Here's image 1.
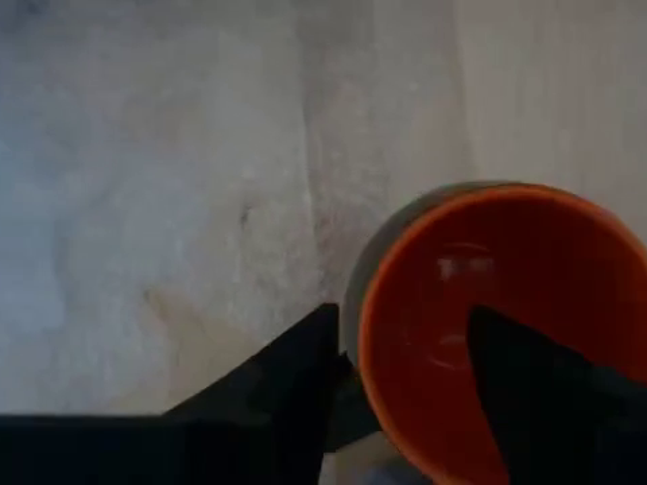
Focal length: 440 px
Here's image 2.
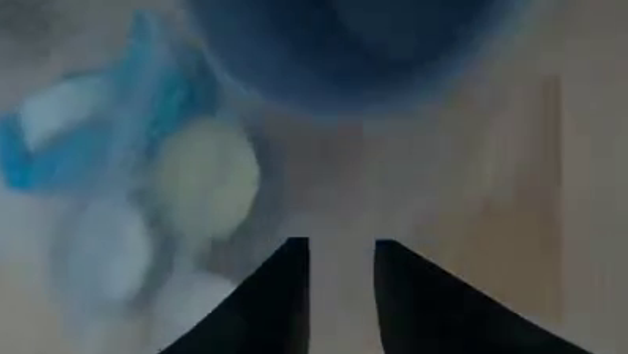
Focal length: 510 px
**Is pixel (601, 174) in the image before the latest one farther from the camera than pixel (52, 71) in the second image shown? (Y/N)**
N

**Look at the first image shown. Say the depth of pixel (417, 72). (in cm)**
22.7 centimetres

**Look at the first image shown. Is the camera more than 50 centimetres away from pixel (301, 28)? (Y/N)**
N

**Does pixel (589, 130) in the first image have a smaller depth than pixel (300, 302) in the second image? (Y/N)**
N

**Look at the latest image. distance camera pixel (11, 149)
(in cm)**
23.8 centimetres

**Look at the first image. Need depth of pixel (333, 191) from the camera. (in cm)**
23.2 centimetres

